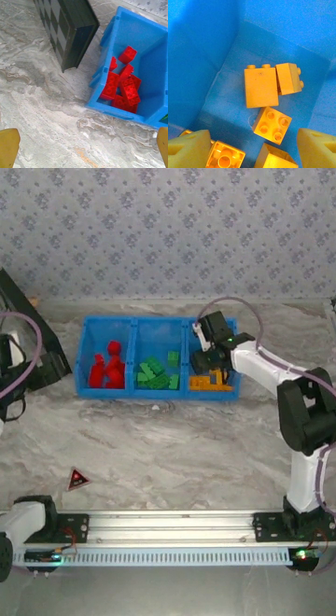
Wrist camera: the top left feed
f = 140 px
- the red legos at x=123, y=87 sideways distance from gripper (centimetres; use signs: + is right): 9.0
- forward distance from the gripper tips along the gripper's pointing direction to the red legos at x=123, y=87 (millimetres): 234
